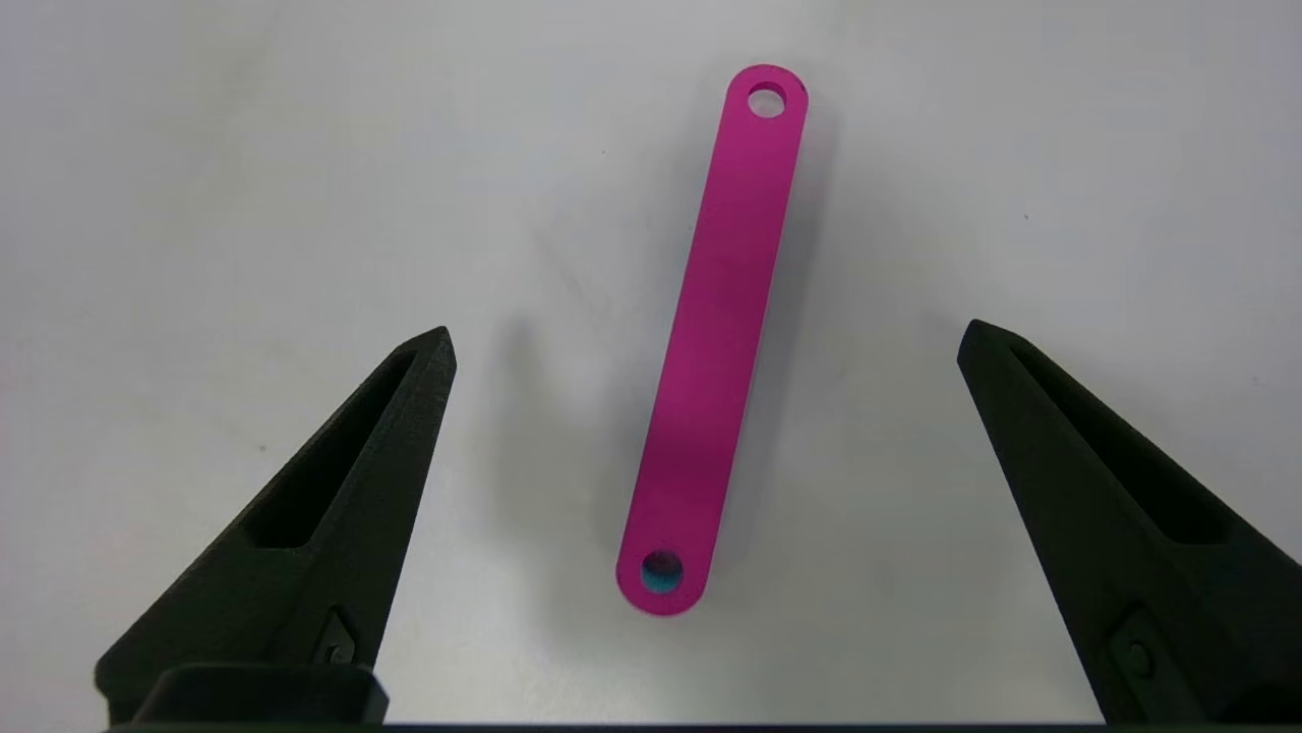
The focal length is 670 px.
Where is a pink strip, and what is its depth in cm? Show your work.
Location: (675, 512)
Opposite edges: (652, 613), (779, 67)
Span in pixels = sqrt((779 - 652)**2 + (613 - 67)**2) = 561 px
Real span ~ 13.1 cm
Depth = focal length * real span / span in pixels = 670 * 13.1 / 561 = 15.6 cm
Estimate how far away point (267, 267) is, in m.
0.169
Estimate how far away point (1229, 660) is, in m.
0.066
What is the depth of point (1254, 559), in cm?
7.4
